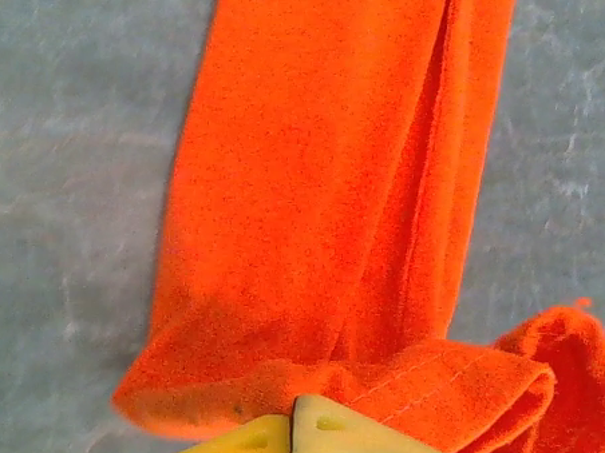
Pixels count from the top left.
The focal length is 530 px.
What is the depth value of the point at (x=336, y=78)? Approximately 23.1 centimetres.
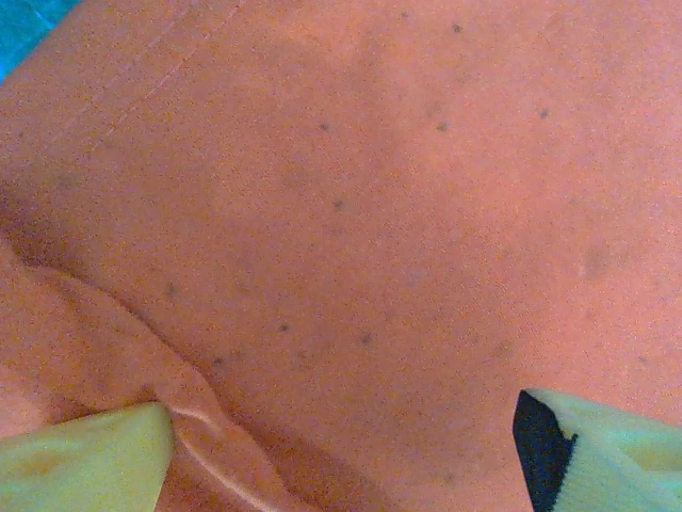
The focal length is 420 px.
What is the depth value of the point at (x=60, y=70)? Approximately 8.4 centimetres.
